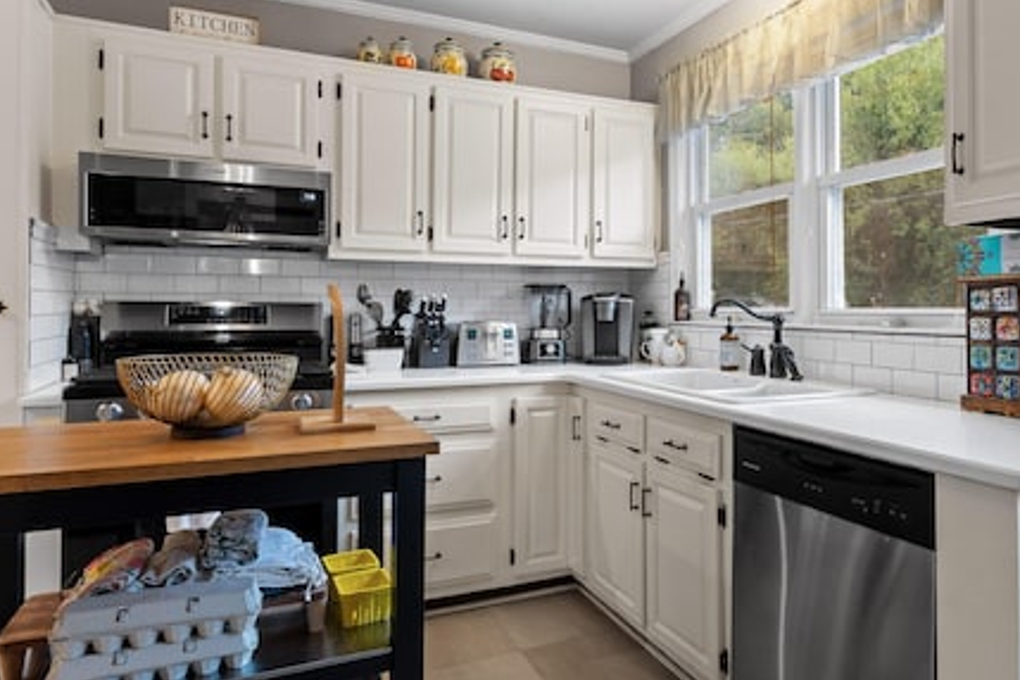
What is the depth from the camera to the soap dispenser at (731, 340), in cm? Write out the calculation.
Edge pixels: (730, 316), (730, 371)
Physical span parallel to the image plane ≈ 22.7 cm
Span in pixels = 371 - 316 = 55 px
Focal length ≈ 720 px
Distance from the camera = focal length · physical span / span in pixels = 720 · 22.7 / 55 = 297.2 cm
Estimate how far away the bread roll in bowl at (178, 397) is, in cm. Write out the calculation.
Edge pixels: (146, 397), (205, 397)
Physical span parallel to the image plane ≈ 10.2 cm
Span in pixels = 205 - 146 = 59 px
Distance from the camera = focal length · physical span / span in pixels = 720 · 10.2 / 59 = 124.5 cm
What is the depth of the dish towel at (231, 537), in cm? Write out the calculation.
Edge pixels: (204, 536), (265, 535)
Physical span parallel to the image plane ≈ 11.8 cm
Span in pixels = √((265 - 204)² + (536 - 535)²) = 61 px
Distance from the camera = focal length · physical span / span in pixels = 720 · 11.8 / 61 = 139.3 cm
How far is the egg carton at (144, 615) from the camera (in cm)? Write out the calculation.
Edge pixels: (52, 630), (262, 600)
Physical span parallel to the image plane ≈ 34.9 cm
Span in pixels = √((262 - 52)² + (630 - 600)²) = 212 px
Distance from the camera = focal length · physical span / span in pixels = 720 · 34.9 / 212 = 118.5 cm
